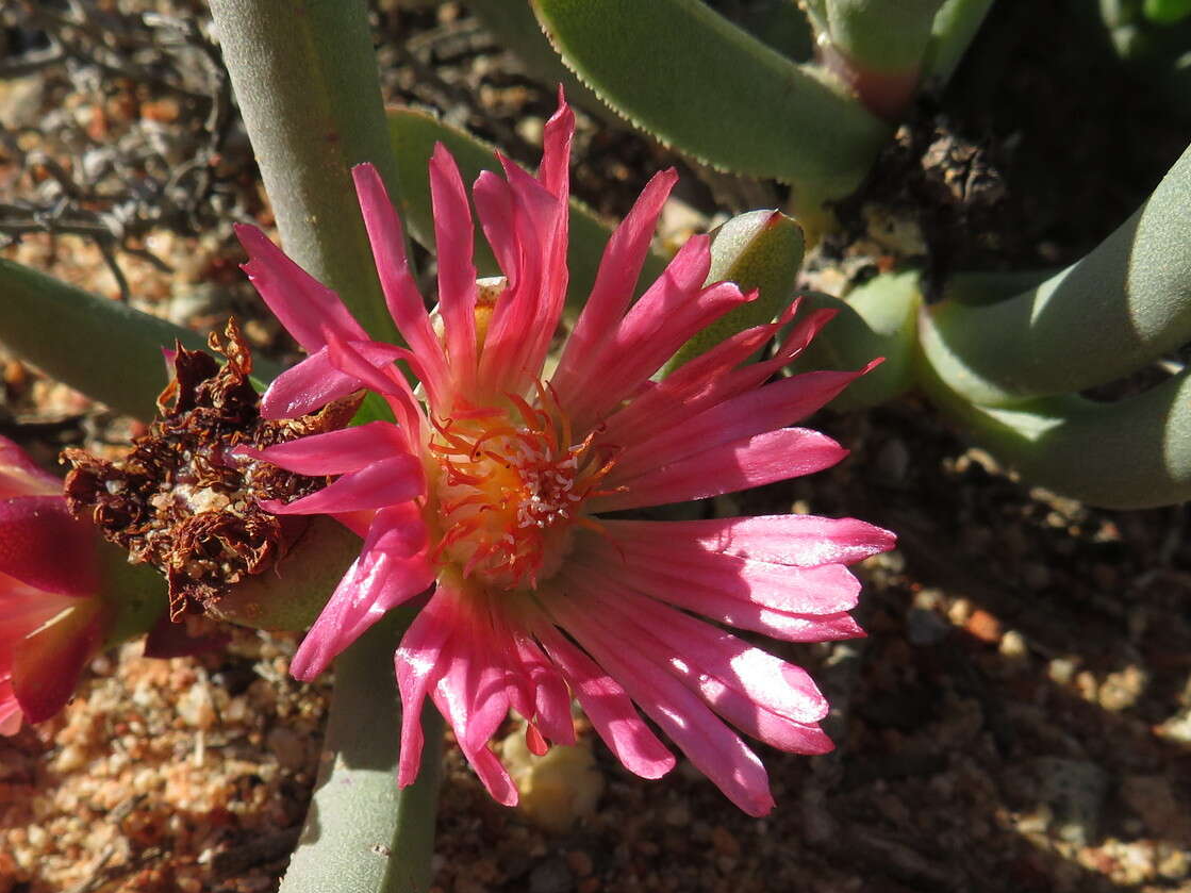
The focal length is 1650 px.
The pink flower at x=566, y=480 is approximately 4.5 centimetres in width.
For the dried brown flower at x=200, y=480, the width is 1.5 centimetres.
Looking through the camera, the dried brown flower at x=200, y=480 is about 9.6 centimetres away.
